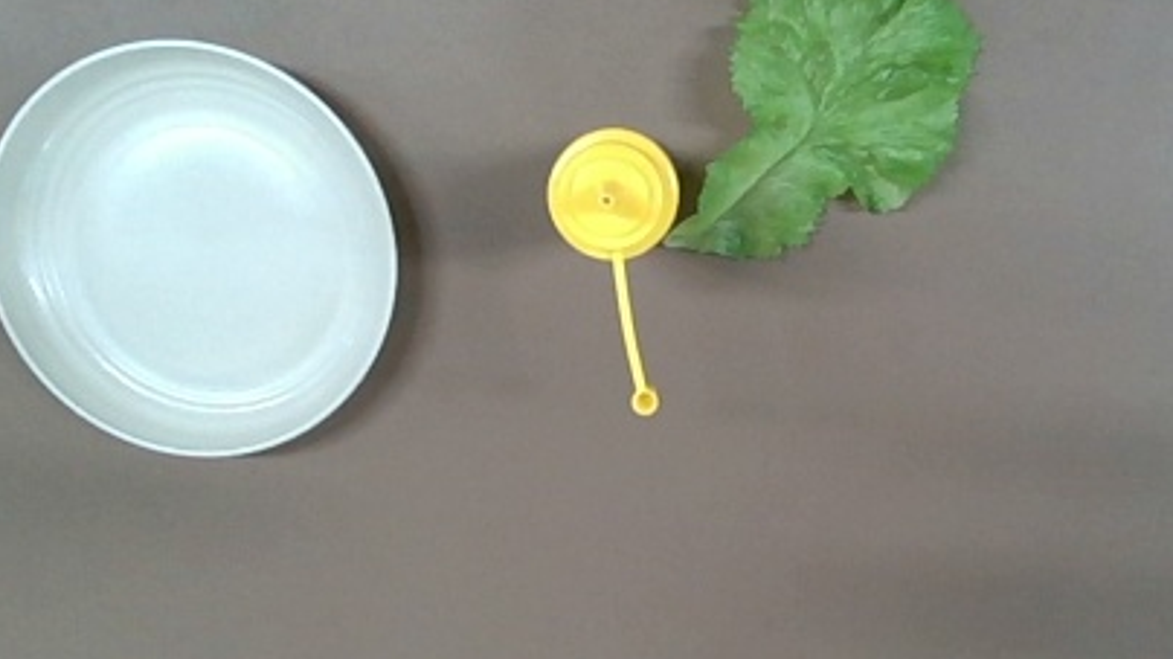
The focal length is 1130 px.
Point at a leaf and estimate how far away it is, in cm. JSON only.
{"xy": [852, 50], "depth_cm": 52.1}
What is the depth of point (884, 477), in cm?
57.6
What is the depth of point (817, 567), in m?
0.587
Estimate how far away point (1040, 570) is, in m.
0.586
